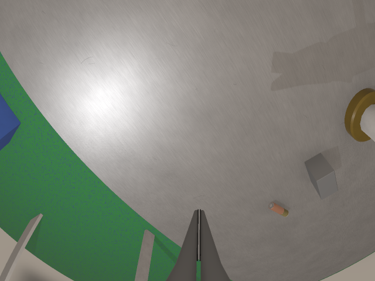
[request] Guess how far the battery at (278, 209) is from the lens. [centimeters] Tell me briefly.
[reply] Depth: 33.8 centimetres.
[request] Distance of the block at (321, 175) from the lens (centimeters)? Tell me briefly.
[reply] Roughly 25.4 centimetres.
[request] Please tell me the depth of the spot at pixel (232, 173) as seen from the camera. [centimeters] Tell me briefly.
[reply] About 31.4 centimetres from the camera.
